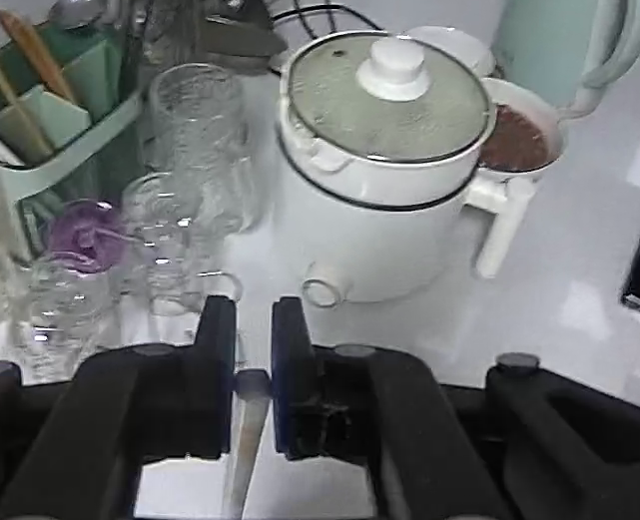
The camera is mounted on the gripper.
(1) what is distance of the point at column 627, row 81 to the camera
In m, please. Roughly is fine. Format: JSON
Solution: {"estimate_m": 0.95}
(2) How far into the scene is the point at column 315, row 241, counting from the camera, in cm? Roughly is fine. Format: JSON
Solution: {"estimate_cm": 62}
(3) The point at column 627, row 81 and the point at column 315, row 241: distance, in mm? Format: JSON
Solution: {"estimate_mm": 582}
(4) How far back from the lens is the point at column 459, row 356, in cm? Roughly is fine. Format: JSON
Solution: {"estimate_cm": 65}
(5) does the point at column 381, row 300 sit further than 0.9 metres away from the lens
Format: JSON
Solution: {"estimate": false}
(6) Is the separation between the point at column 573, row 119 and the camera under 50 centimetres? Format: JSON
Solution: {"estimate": false}
